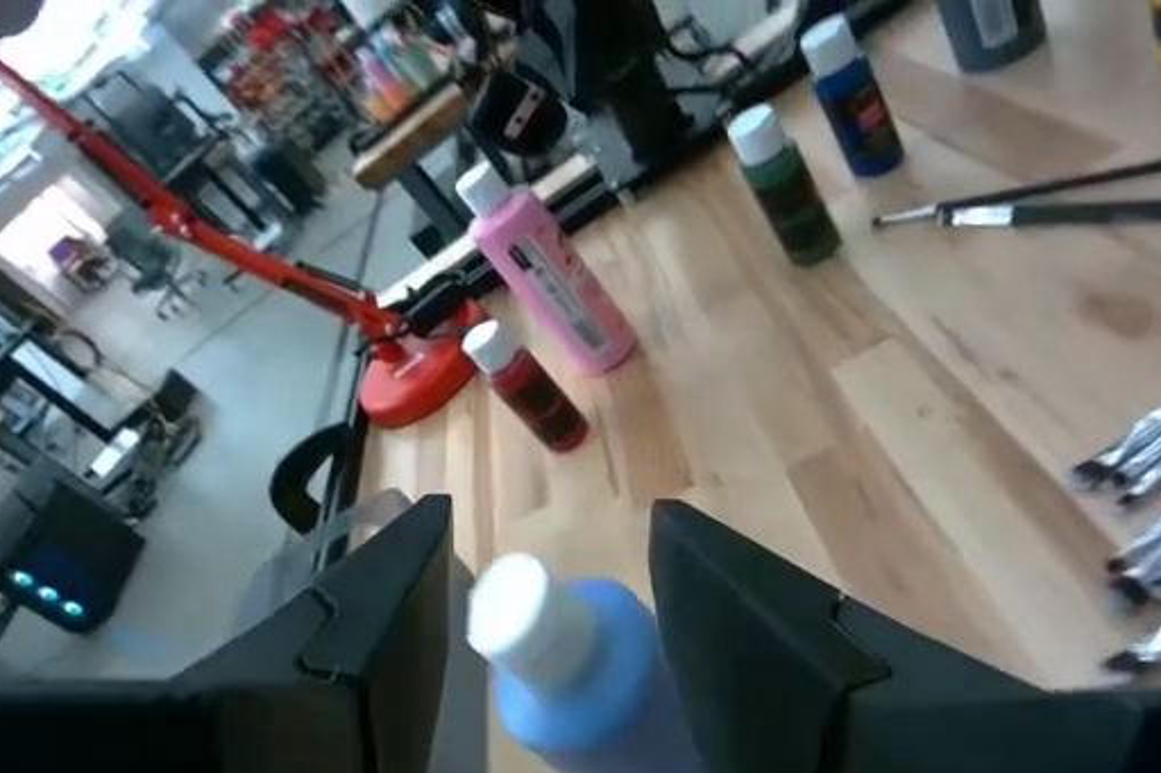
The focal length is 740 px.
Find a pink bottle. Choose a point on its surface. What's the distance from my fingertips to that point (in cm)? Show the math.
Where the fingertips would meet: at (565, 544), depth ~ 11.0 cm
Pink bottle: at (524, 245), depth ~ 46.3 cm
Forward = object depth - fingertip depth = 46.3 - 11.0 = 35.3 cm
Right of the fingertips ~ 0.7 cm
Down from the fingertips ~ -12.6 cm
Straight-line distance = sqrt(forward**2 + right**2 + down**2) = sqrt(35.3**2 + 0.7**2 + (-12.6)**2) = 37.5 cm
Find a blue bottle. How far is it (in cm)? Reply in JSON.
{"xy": [846, 89], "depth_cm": 44.7}
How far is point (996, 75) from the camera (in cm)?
47.3
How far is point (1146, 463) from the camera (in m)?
0.263
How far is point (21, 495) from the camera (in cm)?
336.6
